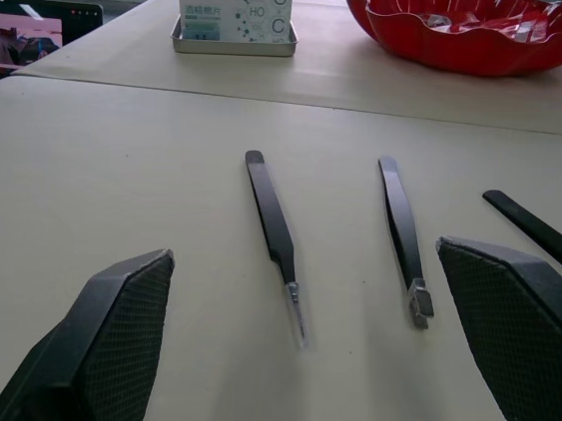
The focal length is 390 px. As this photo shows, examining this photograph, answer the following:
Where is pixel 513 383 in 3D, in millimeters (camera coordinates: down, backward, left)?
(32, -72, -43)

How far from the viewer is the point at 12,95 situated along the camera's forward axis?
0.876ft

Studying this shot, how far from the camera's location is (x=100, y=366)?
0.197ft

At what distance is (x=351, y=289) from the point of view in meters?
0.152

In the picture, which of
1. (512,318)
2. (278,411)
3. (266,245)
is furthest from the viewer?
(266,245)

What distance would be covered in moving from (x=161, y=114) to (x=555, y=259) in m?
0.234

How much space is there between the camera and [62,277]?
5.70 inches

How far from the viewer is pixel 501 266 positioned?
0.077 meters

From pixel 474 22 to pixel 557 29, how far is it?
0.317 ft

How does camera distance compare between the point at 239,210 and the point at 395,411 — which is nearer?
the point at 395,411

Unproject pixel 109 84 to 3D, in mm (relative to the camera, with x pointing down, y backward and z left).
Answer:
(-96, -293, 130)

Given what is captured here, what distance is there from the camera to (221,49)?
36.2 centimetres

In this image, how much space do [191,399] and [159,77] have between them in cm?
26.1

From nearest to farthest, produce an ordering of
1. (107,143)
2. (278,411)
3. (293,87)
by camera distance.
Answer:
(278,411), (107,143), (293,87)

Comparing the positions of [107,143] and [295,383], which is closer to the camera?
[295,383]

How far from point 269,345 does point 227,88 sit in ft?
0.722

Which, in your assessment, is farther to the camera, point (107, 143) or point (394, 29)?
point (394, 29)

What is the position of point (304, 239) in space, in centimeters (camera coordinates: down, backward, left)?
(1.3, -17.1, -1.0)

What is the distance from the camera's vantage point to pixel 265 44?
363 mm

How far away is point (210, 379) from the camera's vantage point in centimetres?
11.9

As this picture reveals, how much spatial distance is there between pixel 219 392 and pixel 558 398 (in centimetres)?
8.6

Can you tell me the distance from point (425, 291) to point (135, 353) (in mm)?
114

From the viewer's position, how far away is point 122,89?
0.937ft
